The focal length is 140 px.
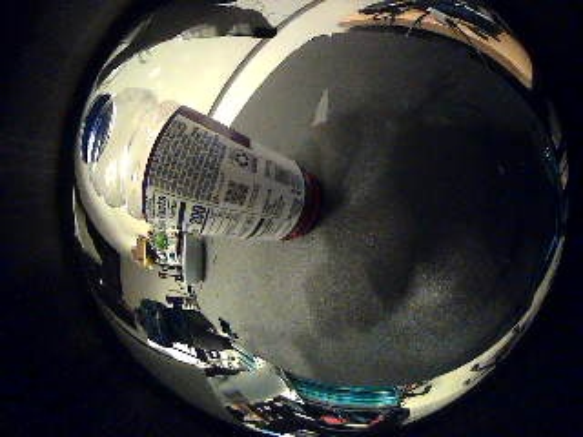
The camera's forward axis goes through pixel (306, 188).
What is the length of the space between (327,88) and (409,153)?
15.0 centimetres

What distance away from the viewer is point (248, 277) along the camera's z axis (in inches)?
5.79

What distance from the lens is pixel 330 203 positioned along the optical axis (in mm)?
107

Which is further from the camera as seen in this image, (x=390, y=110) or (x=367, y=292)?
(x=390, y=110)

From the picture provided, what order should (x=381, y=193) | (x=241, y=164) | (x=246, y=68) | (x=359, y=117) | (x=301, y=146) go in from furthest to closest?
(x=246, y=68), (x=301, y=146), (x=359, y=117), (x=381, y=193), (x=241, y=164)

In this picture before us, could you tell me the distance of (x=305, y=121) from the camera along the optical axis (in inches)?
6.68

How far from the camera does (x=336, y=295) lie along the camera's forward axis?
79 mm

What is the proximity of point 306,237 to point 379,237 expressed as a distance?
0.193ft

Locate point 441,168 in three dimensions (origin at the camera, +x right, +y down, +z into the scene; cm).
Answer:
(7.4, -0.9, 6.3)

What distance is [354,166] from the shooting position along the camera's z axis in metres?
0.104

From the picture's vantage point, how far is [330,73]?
0.177 meters

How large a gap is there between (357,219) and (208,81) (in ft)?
2.952

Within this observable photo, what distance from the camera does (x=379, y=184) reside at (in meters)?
0.087

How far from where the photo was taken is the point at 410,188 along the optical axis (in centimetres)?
7.3

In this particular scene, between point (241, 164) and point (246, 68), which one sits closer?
point (241, 164)

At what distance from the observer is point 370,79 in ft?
0.398

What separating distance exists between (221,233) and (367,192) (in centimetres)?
9.4

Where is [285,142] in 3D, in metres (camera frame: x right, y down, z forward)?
(-0.043, -0.057, 0.182)

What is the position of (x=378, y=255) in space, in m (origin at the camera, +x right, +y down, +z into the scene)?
(0.037, 0.043, 0.074)

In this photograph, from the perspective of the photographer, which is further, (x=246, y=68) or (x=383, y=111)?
(x=246, y=68)

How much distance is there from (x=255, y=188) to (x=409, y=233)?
0.087 metres

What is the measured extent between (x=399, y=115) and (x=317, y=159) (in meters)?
0.081

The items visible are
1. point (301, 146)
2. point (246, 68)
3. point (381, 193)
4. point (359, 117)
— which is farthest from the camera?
point (246, 68)
